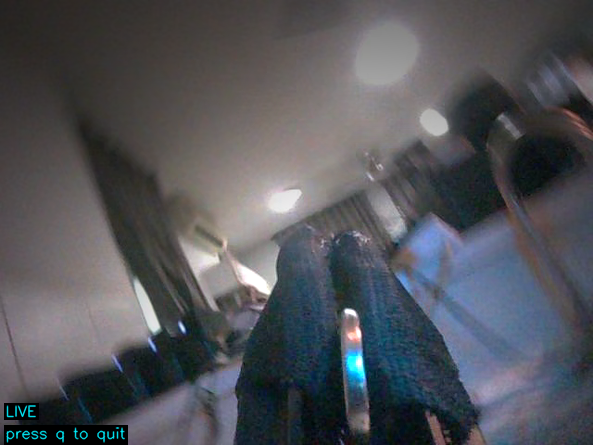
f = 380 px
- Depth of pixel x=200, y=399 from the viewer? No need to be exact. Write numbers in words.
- twenty-one inches
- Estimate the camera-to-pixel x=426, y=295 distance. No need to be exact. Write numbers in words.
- twenty-one inches
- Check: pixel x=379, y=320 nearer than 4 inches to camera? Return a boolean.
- true
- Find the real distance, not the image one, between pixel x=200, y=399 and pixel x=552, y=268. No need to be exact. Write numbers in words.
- twenty inches
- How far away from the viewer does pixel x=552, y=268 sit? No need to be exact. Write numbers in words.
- twenty inches
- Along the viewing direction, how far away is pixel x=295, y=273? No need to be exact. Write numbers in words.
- three inches
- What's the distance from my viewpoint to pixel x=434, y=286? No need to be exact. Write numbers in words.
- twenty-one inches
